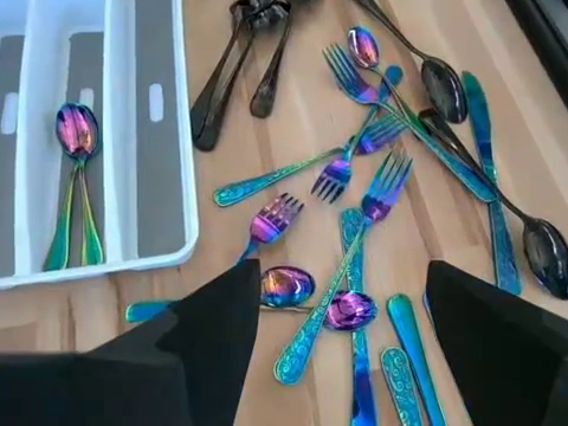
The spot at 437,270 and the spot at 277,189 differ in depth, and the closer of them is the spot at 437,270.
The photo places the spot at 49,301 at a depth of 28 centimeters.
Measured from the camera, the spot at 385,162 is 32 centimeters away.
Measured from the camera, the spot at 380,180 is 32 centimeters away.
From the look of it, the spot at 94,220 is 30 centimeters from the camera.
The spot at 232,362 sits 8 centimeters from the camera.
